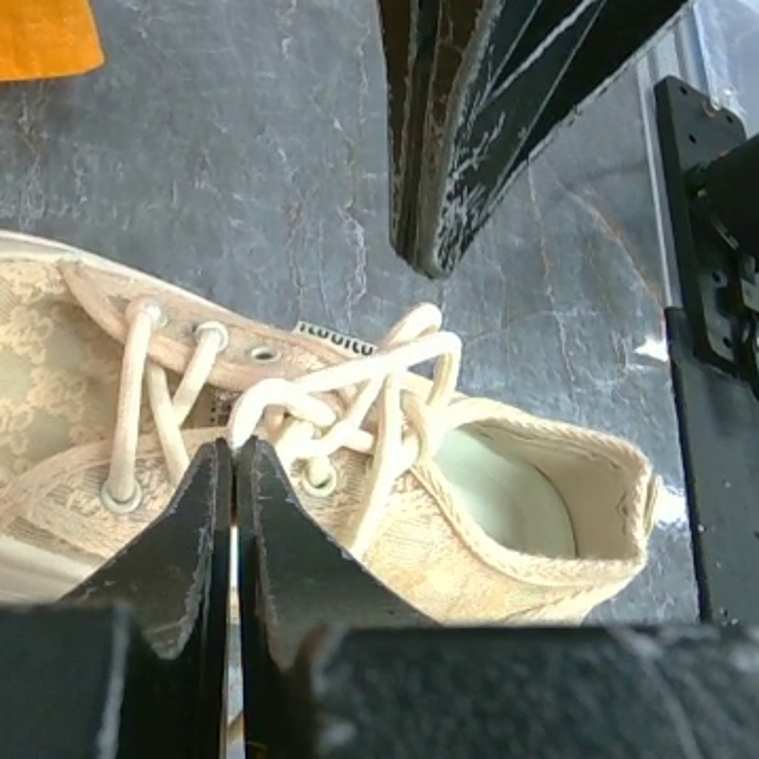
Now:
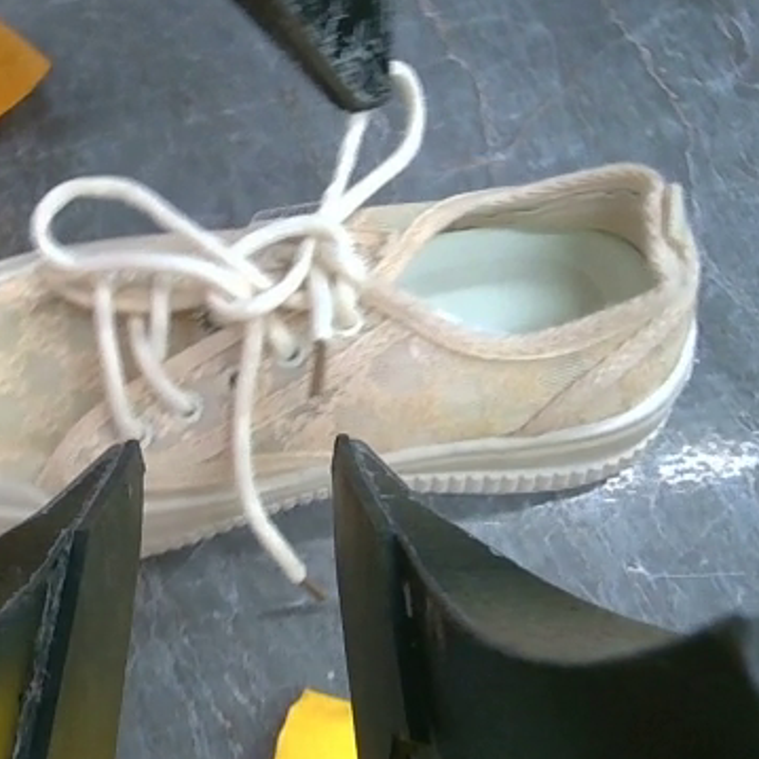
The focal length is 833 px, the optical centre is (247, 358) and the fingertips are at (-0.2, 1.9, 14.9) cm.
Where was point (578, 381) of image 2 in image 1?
[533, 611]
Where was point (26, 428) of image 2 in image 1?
out of view
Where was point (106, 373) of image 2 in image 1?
[125, 414]
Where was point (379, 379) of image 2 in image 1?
[392, 542]
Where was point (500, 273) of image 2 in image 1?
[468, 478]
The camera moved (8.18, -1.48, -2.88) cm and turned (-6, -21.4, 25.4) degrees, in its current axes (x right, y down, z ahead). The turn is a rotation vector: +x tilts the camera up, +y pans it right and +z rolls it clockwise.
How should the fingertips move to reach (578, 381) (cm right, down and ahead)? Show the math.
Same point in image 1: (533, 611)
Lens distortion: small
Corrected for the turn = (533, 611) rotated by (6, 21.4, -25.4) degrees = (1024, 313)
Parallax in x = 1024 − 578 = 446 px
Pixels from centre = 1024 − 247 = 777 px
Depth = (focal length × move right − pixels from centre × move ahead) ÷ parallax = (833 × 8.18 − 777 × (-2.88)) ÷ 446 = (6813.94 − (-2237.76)) ÷ 446 = 9051.7 ÷ 446 = 20.3 cm
Right of the camera = (x − centre x) × depth ÷ focal length = (578 − 247) × 20.3 ÷ 833 = 8.1 cm
Down from the camera = (y − centre y) × depth ÷ focal length = (381 − 358) × 20.3 ÷ 833 = 0.6 cm
Offset = (right, down, depth) − fingertips = (8.1, 0.6, 20.3) − (-0.2, 1.9, 14.9) = (8.3, -1.3, 5.4) cm
If I closed now, would that point be between the fingertips? no
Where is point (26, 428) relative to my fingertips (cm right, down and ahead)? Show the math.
Same point in image 1: out of view, so can't triangulate
Estimated depth ≈ 23.6 cm
Right of the camera = (x − centre x) × depth ÷ focal length = (26 − 247) × 23.6 ÷ 833 = -6.3 cm
Down from the camera = (y − centre y) × depth ÷ focal length = (428 − 358) × 23.6 ÷ 833 = 2.0 cm
Offset = (right, down, depth) − fingertips = (-6.3, 2.0, 23.6) − (-0.2, 1.9, 14.9) = (-6.1, 0.1, 8.7) cm
If I closed now, would that point be between the fingertips? no
